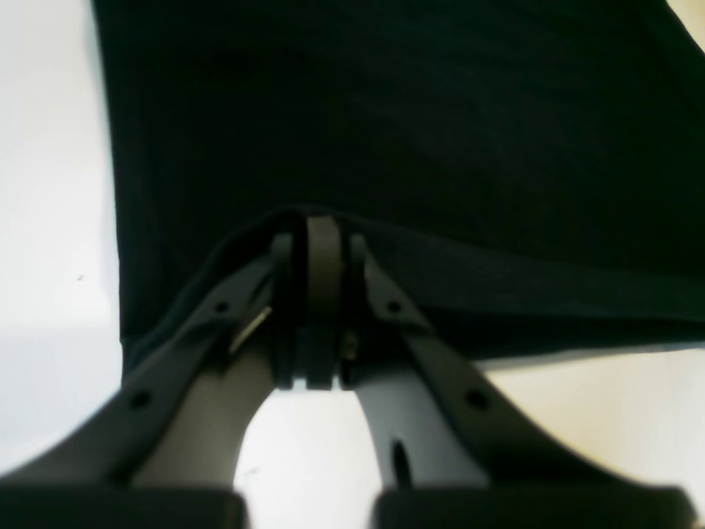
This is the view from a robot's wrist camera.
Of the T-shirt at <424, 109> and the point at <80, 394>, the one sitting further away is the T-shirt at <424, 109>.
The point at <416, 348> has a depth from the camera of 7 cm.
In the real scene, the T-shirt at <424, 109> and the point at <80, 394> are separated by 25 cm, point to point.
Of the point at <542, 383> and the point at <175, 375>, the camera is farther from the point at <542, 383>.
